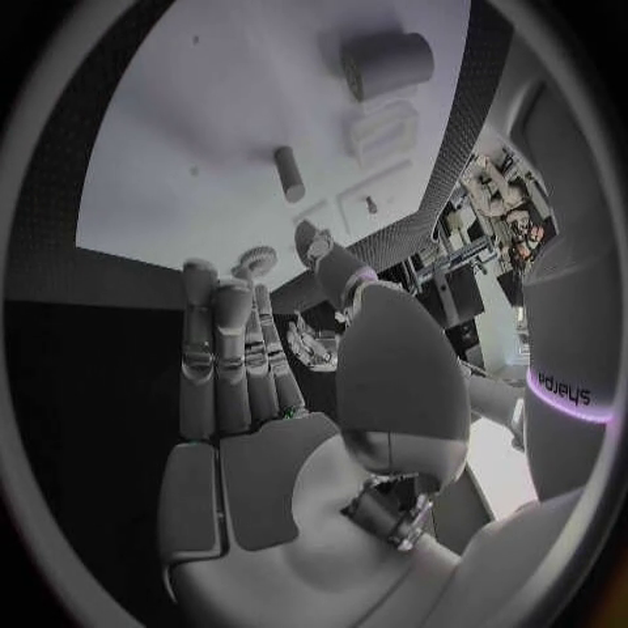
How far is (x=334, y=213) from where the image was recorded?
240 mm

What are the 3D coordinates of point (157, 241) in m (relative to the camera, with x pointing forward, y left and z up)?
(0.144, 0.169, 0.064)

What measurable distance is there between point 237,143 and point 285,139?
4.1 centimetres

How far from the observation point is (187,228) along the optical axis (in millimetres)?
155

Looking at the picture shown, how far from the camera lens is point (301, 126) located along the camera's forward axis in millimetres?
115

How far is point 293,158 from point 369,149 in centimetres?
9.4

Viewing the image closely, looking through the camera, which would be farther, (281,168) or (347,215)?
(347,215)

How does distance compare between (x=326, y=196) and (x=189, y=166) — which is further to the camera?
(x=326, y=196)

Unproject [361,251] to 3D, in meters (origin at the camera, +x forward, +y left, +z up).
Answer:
(0.427, -0.133, 0.125)

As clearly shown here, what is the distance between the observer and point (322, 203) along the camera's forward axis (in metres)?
0.212

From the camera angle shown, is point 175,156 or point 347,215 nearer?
point 175,156

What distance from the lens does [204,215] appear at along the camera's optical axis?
15.4 centimetres

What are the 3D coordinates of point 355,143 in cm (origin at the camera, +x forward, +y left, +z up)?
(14.2, -4.6, 13.7)

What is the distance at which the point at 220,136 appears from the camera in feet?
0.319

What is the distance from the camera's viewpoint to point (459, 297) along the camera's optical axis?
3.182 feet

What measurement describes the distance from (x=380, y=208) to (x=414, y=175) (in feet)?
0.235

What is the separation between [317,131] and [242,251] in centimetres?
16.5

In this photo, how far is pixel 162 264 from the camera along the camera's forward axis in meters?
0.177

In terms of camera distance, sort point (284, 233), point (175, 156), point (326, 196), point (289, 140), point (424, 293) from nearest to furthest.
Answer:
1. point (175, 156)
2. point (289, 140)
3. point (326, 196)
4. point (284, 233)
5. point (424, 293)

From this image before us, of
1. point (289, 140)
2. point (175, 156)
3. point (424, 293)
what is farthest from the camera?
point (424, 293)

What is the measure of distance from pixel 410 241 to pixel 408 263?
2.420ft

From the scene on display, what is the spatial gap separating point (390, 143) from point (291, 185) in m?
0.136

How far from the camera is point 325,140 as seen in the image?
0.133m
